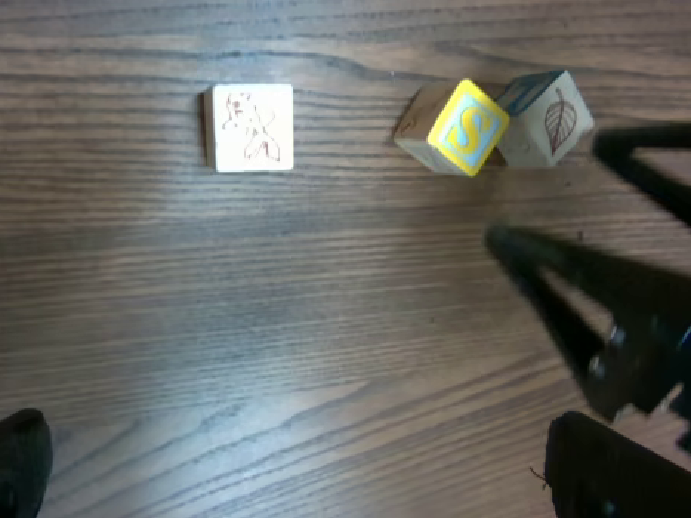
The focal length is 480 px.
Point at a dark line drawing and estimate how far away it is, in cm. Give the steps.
Pixel: (250, 116)
Opposite edges: (251, 95), (251, 159)
Apparent size = 159 − 95 = 64 px
True size ≈ 2.2 cm
Depth = focal length × true size / apparent size = 480 × 2.2 / 64 = 16.5 cm
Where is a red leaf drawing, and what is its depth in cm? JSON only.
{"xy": [563, 116], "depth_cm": 20.8}
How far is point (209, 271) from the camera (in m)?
0.213
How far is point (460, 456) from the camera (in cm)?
28.3
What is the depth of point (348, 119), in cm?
21.3
